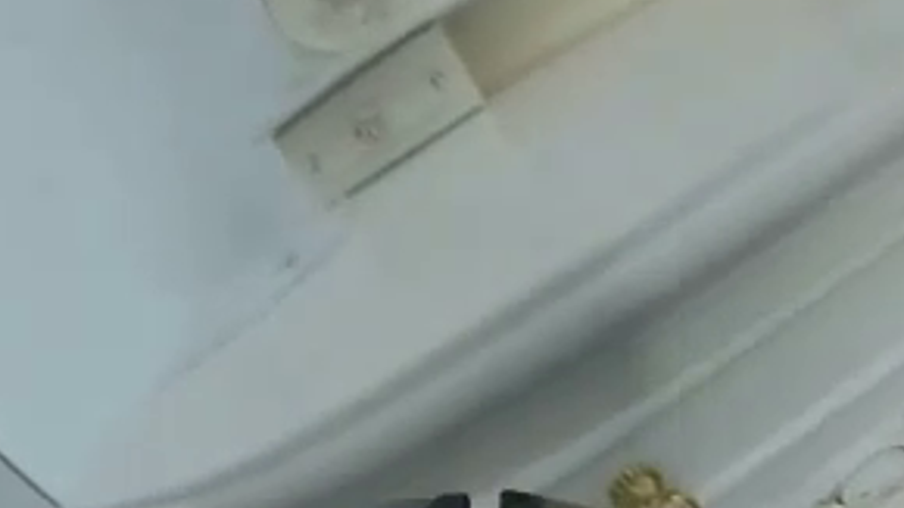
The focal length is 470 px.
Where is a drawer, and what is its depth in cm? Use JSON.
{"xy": [413, 91], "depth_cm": 35.7}
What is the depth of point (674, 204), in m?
0.117
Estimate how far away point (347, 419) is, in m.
0.125
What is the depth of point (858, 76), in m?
0.112
